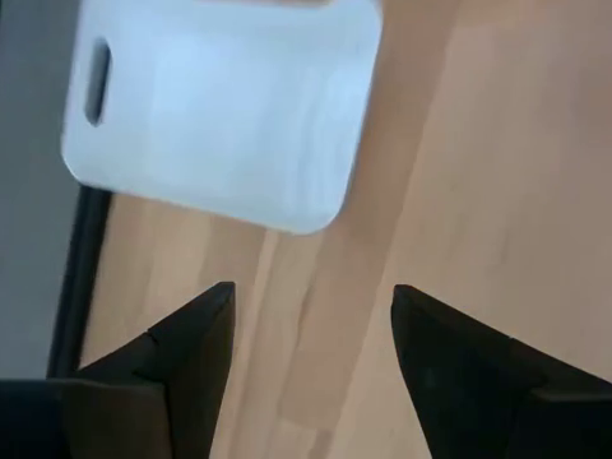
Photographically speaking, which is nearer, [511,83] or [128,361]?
[128,361]

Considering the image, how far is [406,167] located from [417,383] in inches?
9.14

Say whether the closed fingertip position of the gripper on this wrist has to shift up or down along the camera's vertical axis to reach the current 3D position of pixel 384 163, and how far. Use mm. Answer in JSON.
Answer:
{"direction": "up", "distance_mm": 68}

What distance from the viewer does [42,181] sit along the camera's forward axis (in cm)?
131.0

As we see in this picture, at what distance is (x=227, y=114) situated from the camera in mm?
327

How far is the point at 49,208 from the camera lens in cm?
130.5

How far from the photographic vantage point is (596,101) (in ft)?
0.915

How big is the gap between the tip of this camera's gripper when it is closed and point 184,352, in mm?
48

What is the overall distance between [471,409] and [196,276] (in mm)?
297

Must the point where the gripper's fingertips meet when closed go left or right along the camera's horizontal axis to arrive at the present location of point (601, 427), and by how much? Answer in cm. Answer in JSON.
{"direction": "right", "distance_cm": 2.9}

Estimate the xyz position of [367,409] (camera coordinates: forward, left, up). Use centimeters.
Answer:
(31.7, -4.7, -13.8)

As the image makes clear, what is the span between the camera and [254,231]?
0.330m

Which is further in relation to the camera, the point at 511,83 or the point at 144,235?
the point at 144,235

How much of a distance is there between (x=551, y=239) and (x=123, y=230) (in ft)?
1.095

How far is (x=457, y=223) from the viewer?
29.9 centimetres

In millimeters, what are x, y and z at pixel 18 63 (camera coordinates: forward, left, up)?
(1325, 973, 563)

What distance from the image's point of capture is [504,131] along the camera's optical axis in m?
0.291

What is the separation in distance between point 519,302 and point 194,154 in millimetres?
266

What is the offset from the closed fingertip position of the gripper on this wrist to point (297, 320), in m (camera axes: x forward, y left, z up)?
(0.216, 0.010, -0.052)

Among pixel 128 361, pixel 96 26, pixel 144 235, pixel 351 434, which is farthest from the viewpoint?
pixel 144 235

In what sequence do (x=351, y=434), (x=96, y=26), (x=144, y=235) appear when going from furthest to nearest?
(x=144, y=235)
(x=351, y=434)
(x=96, y=26)

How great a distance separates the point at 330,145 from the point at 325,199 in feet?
0.132

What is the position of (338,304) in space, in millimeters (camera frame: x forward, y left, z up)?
(318, -24, -57)

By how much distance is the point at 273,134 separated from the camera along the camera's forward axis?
0.321 meters

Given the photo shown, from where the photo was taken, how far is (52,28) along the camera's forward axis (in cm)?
129.2

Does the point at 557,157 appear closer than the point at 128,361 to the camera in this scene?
No

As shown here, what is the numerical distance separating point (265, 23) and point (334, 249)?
0.178 metres
